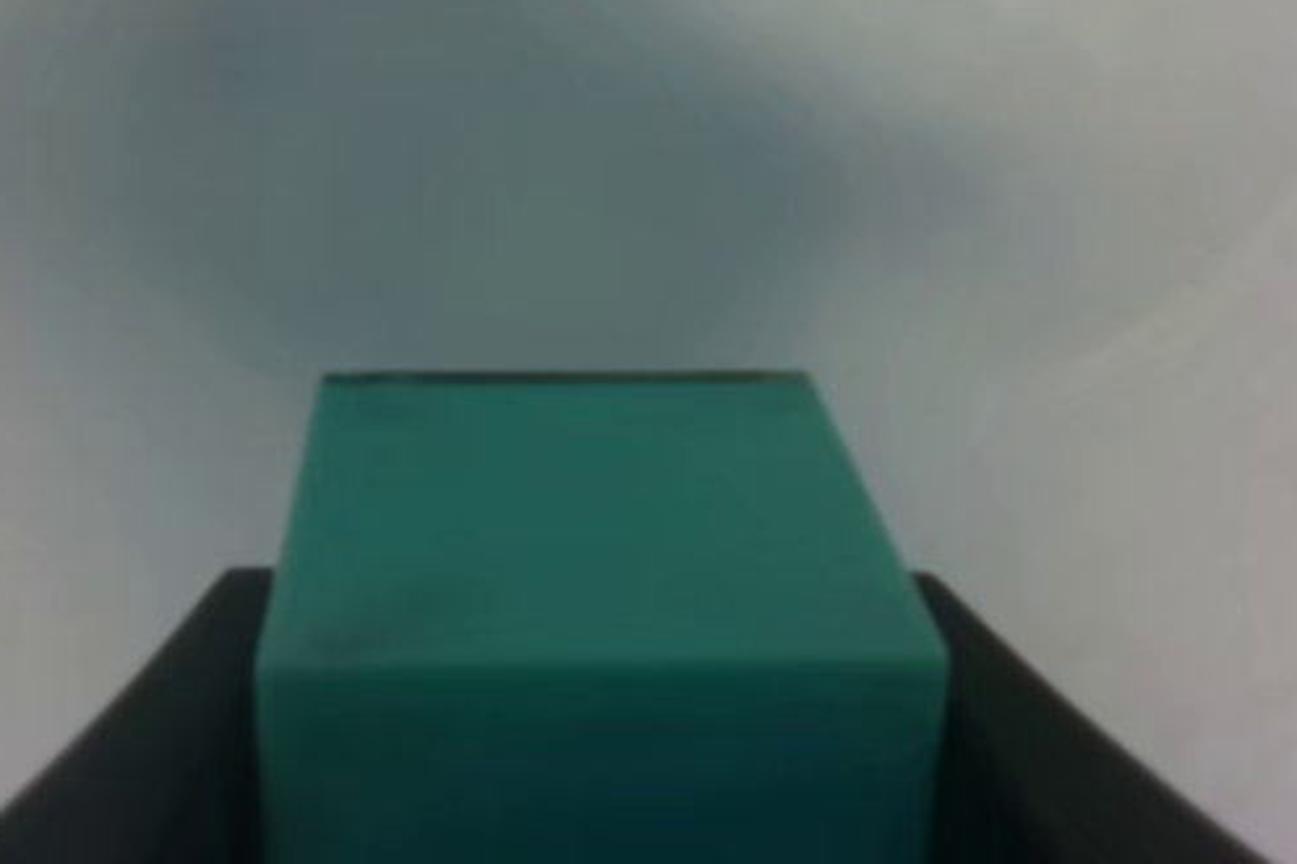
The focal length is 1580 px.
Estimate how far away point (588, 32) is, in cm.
15.7
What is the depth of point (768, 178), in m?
0.160
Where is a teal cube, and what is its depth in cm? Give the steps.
Pixel: (606, 622)
Edge pixels: (270, 619), (927, 619)
Apparent size = 927 - 270 = 657 px
Real size ~ 4.2 cm
Distance from the camera = focal length * real size / apparent size = 1580 * 4.2 / 657 = 10.1 cm
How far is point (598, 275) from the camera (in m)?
0.167
